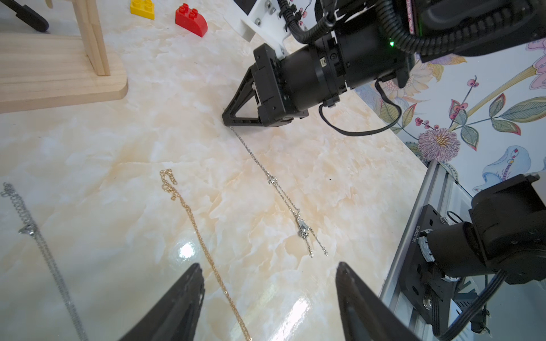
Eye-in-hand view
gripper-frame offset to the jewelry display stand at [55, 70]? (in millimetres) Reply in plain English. To get to the jewelry display stand at [55, 70]: 214 mm to the left, 82 mm up and 148 mm forward.
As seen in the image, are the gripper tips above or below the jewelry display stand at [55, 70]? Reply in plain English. The gripper tips appear below the jewelry display stand at [55, 70] in the image.
